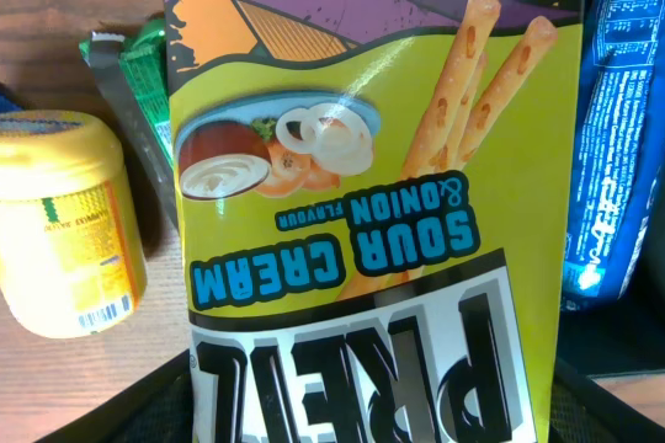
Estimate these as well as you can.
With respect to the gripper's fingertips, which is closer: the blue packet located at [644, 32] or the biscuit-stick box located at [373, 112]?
the biscuit-stick box
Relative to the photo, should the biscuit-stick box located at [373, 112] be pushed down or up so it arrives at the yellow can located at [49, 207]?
down
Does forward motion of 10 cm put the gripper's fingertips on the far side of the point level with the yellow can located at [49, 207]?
yes
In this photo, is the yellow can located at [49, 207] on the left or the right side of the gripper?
left
